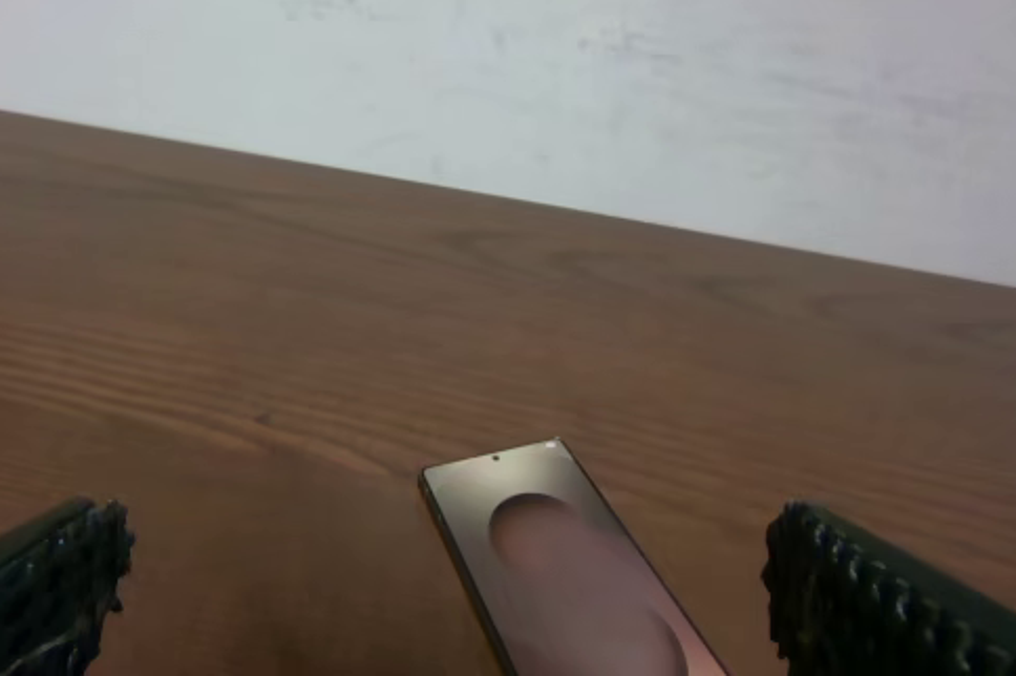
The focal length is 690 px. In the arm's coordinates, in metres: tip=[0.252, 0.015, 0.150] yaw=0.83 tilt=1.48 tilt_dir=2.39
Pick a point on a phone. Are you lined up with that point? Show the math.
Phone: pixel (580, 614)
Spot straight below the gripper: below the image
Offset right in the image ≈ 0.075 m
Offset up in the image ≈ 0.097 m
Image right, in the arm's axes = (cos(yaw), sin(yaw)) = (cos(0.83), sin(0.83)) = (0.675, 0.738)
Image up, in the arm's axes = (-sin(yaw), cos(yaw)) = (-0.738, 0.675)
Move = offset right × image right + offset up × image up = 0.075 × (0.675, 0.738) + 0.097 × (-0.738, 0.675) = (-0.021, 0.121) m
Goal = tip + move = (0.252, 0.015) + (-0.021, 0.121) = (0.231, 0.136) m
Length of the move = √((-0.021)² + 0.121²) = 0.123 m
Lined up (within 0.02 m)? 0.123 ≥ 0.02, so no
